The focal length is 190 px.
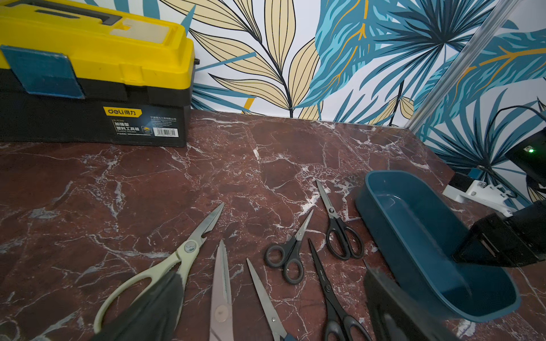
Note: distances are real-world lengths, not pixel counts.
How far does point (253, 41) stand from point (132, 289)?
0.508 meters

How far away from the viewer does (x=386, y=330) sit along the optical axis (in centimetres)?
8.0

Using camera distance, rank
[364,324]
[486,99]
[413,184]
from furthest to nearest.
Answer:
[486,99] > [413,184] > [364,324]

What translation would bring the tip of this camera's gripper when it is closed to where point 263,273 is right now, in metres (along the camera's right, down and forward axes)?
(-0.014, 0.092, 0.184)

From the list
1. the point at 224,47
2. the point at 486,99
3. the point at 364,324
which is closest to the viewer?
the point at 364,324

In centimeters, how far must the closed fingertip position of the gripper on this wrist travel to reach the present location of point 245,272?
20.3

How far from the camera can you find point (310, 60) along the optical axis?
53.4cm

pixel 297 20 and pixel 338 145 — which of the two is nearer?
pixel 297 20

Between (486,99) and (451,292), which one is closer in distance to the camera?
(451,292)

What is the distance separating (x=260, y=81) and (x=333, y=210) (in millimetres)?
380

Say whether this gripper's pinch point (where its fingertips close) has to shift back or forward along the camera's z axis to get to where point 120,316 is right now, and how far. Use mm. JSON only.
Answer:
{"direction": "back", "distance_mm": 30}

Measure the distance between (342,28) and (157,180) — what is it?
0.554m

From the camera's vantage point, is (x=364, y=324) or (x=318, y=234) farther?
(x=318, y=234)

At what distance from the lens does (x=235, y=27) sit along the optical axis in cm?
44.2

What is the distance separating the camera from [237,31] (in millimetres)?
449

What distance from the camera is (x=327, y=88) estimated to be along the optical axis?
23.81 inches

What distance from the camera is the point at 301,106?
0.622 meters

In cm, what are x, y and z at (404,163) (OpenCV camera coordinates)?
(39.5, -1.5, 57.5)

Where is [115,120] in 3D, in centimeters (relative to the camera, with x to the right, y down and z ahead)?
(-27.4, -8.0, 33.3)

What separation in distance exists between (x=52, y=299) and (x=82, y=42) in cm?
29.8

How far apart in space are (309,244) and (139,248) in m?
0.254

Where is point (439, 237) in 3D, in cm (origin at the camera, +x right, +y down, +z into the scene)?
(33.3, 12.9, 38.1)

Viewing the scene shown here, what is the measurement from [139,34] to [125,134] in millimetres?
161

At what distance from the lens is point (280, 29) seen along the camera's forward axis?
1.531ft

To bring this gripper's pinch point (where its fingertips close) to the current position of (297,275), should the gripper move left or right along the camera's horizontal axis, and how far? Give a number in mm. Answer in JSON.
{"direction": "right", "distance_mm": 37}

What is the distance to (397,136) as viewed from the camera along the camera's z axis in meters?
0.686

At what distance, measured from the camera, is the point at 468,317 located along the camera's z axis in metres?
0.238
